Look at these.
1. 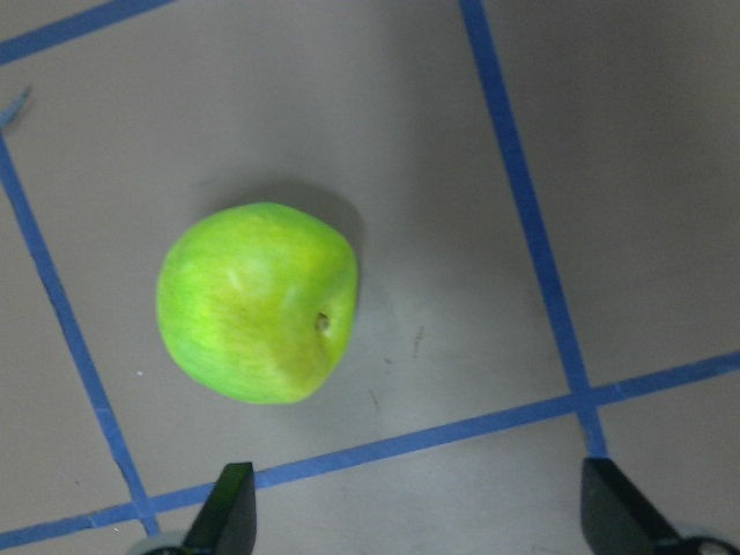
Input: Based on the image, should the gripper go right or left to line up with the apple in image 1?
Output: left
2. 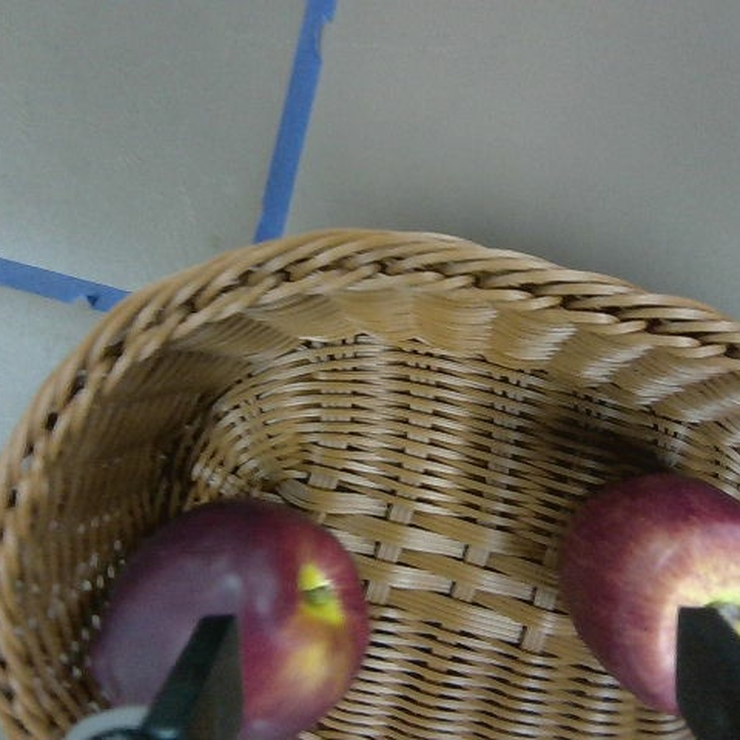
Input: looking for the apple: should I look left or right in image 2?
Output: right
